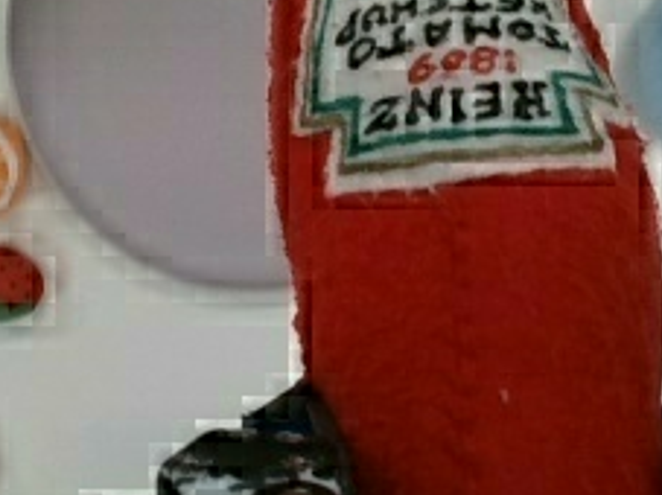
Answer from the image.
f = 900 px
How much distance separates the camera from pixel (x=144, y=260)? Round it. 19in
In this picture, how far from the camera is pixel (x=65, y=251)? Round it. 19in
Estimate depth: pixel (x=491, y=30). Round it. 6in
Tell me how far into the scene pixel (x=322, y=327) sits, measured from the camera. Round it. 5in
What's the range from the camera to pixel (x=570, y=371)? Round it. 5in
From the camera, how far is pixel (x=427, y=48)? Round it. 6in
